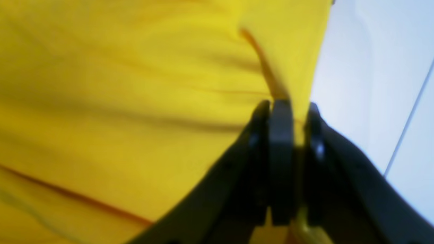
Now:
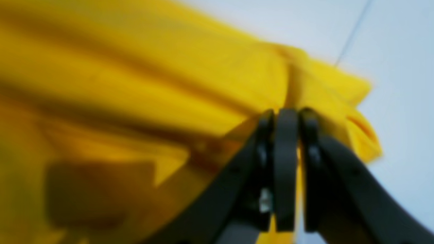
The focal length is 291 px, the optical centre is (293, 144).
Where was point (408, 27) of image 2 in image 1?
out of view
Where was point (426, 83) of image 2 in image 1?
out of view
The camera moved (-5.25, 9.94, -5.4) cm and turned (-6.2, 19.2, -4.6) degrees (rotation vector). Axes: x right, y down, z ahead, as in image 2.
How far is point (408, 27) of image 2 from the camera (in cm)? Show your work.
In image 1: out of view, so can't triangulate
Estimated depth ≈ 23.7 cm
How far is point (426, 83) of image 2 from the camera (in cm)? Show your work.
In image 1: out of view, so can't triangulate
Estimated depth ≈ 24.9 cm
